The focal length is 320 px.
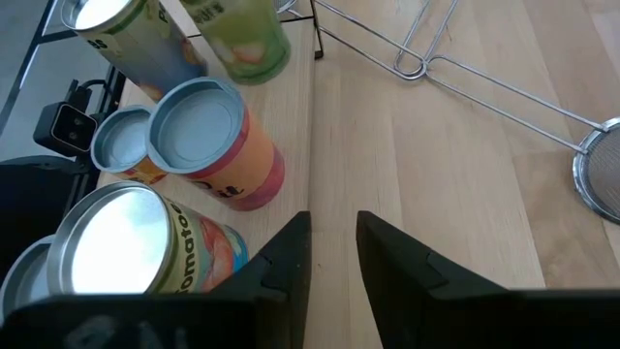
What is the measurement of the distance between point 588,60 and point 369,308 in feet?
0.947

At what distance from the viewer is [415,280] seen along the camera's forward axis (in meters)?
0.063

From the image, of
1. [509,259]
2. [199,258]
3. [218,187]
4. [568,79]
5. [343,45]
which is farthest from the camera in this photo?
[343,45]

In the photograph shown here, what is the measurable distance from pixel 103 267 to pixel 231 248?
73 millimetres

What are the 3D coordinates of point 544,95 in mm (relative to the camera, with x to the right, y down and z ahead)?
(207, -69, 273)

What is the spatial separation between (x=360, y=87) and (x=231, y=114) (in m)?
0.176

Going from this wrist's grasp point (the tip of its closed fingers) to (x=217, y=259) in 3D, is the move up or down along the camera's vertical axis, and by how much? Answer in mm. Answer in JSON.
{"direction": "down", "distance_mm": 31}

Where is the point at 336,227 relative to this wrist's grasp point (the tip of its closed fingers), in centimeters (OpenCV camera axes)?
(1.3, 2.7, 16.2)

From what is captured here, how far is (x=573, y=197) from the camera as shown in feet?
0.780

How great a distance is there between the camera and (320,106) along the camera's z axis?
32.2cm

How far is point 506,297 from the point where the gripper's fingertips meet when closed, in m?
0.071

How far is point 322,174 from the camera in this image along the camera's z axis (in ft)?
0.960

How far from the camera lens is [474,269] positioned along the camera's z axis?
0.235 metres

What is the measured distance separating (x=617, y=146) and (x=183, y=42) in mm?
347

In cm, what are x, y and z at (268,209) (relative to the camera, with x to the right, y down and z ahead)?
(-3.1, 2.7, 24.3)

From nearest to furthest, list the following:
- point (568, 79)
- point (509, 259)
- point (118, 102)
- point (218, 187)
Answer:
point (218, 187), point (509, 259), point (568, 79), point (118, 102)

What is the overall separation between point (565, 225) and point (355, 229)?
0.514 feet

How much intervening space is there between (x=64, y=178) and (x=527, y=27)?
52.3 cm

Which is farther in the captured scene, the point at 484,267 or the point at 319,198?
the point at 319,198

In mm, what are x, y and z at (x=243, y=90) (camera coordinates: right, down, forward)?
(-62, -79, 295)

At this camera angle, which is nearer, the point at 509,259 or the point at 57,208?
the point at 509,259

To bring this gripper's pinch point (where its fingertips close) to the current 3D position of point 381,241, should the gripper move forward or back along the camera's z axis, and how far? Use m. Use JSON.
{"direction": "back", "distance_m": 0.028}

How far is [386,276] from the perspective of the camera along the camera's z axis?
3.10 inches

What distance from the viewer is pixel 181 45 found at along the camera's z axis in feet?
0.888

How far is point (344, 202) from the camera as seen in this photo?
10.93 inches

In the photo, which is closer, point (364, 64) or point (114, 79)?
point (364, 64)

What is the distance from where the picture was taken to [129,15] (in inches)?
8.75
